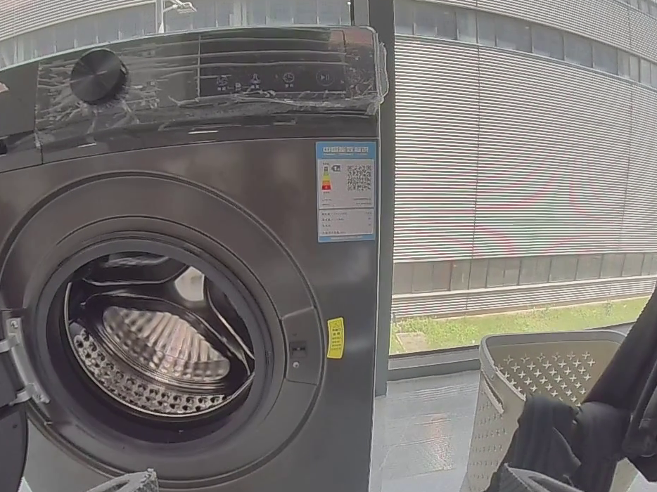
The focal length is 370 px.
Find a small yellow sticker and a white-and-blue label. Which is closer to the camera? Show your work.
Small yellow sticker: at (333, 325), depth ≈ 44.1 cm
White-and-blue label: at (347, 164), depth ≈ 38.2 cm
Depths: 38.2 < 44.1
Answer: white-and-blue label
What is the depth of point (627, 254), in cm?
125.6
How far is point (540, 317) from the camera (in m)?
1.29
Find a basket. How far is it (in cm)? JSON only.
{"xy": [520, 366], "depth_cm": 73.0}
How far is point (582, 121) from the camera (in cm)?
104.1
